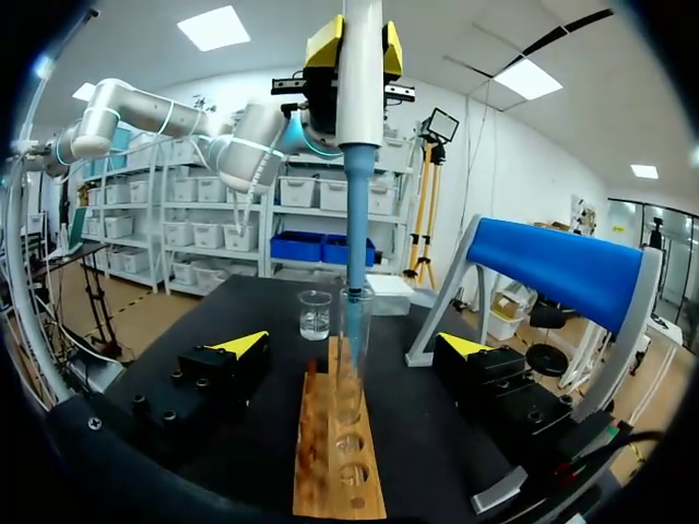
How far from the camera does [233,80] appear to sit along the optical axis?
1876 mm

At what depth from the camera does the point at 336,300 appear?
622 millimetres

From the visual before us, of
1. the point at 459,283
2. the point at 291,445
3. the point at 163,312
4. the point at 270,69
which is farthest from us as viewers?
the point at 270,69

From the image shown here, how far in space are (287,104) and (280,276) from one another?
6.566 feet

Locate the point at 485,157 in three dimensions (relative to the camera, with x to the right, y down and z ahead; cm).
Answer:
(161.9, -120.6, 232.8)

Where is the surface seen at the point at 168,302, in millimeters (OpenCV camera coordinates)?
(-1829, 469, 1692)

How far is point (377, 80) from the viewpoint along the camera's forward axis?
0.306 ft

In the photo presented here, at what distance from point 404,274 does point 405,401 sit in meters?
1.56

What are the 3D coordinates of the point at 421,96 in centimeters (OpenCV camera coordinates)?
(76.5, -181.9, 210.4)

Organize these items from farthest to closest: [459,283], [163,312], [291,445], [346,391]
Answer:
1. [163,312]
2. [459,283]
3. [291,445]
4. [346,391]

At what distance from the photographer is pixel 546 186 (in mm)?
2483

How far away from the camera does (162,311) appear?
1528mm

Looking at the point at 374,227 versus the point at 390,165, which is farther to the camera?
the point at 374,227

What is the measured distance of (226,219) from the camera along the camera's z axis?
2140 millimetres

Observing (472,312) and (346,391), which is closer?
(346,391)

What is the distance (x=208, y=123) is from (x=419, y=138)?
1.65 metres

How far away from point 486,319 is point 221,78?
3.33 meters

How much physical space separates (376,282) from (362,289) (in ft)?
1.56

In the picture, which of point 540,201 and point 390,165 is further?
point 540,201

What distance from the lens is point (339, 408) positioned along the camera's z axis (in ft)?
0.52

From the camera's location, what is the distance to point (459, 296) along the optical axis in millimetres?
2619

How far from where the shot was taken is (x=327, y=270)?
225.9 cm

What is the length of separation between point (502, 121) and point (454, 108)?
31.73 inches
